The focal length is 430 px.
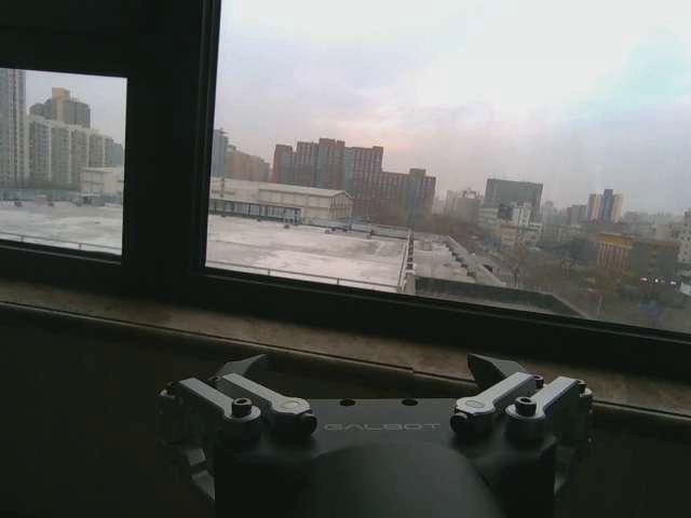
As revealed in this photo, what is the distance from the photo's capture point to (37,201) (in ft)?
2.106

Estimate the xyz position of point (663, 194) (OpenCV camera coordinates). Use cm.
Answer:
(38.4, -8.7, 51.3)

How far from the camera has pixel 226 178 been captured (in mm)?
582

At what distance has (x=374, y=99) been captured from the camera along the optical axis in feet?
1.798

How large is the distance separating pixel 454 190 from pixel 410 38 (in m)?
0.196

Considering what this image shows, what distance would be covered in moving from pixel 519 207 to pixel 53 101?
0.670m

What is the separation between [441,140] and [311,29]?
0.730ft

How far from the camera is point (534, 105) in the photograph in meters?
0.526

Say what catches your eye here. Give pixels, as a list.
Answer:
- window sill [356,350]

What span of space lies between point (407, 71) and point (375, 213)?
0.596 feet

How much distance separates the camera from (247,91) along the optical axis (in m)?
0.564

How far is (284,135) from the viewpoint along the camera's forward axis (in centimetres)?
56.7

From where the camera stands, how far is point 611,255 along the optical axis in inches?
20.77

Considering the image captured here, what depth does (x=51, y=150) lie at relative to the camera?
24.64 inches

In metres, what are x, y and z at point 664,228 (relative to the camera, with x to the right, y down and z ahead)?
(0.386, -0.046, 0.514)
